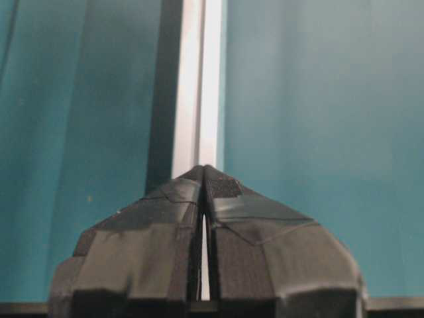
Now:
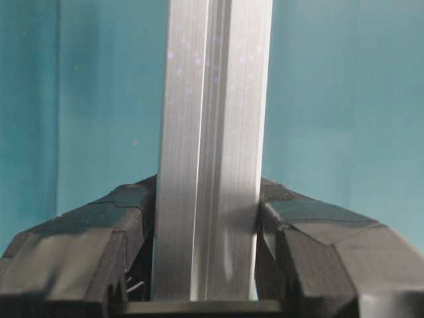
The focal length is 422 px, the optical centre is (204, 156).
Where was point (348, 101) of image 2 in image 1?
[372, 107]
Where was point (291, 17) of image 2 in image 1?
[287, 12]
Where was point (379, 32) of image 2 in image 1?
[397, 30]
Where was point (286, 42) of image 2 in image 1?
[283, 38]
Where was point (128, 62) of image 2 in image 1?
[74, 57]
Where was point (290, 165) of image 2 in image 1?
[302, 193]
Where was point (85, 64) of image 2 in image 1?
[16, 58]
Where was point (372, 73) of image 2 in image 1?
[397, 75]
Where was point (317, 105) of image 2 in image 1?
[331, 112]
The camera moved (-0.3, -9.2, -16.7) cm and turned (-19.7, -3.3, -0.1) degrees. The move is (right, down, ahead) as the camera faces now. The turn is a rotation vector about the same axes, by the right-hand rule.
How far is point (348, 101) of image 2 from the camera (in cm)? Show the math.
In image 1: (372, 107)
Lens distortion: small
Corrected for the turn = (372, 107) rotated by (19.7, 3.3, 0.1) degrees = (422, -56)
Shift in y = -56 - 101 = -157 px
Pixels from centre = -56 - 156 = -212 px
Depth = (focal length · move down - pixels from centre · move ahead) / shift = (422 · (-9.2) - (-212) · (-16.7)) / (-157) = (-3882.4 - 3540.4) / (-157) = -7422.8 / (-157) = 47.3 cm
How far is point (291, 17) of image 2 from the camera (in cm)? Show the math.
In image 1: (287, 12)
Lens distortion: small
Corrected for the turn = (287, 12) rotated by (19.7, 3.3, 0.1) degrees = (334, -184)
Shift in y = -184 - 17 = -201 px
Pixels from centre = -184 - 156 = -340 px
Depth = (focal length · move down - pixels from centre · move ahead) / shift = (422 · (-9.2) - (-340) · (-16.7)) / (-201) = (-3882.4 - 5678) / (-201) = -9560.4 / (-201) = 47.6 cm
